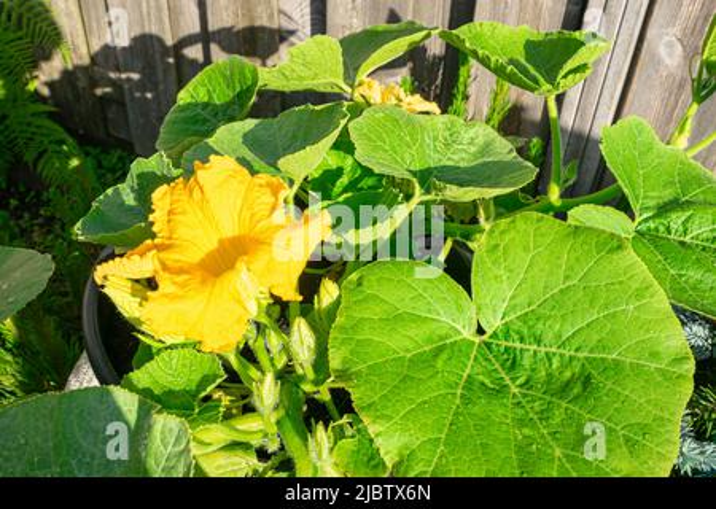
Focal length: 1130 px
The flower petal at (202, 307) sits thirty-three inches from the camera.
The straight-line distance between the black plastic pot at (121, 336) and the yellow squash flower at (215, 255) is eleven inches.
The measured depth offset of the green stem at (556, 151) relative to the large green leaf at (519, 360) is nine inches.
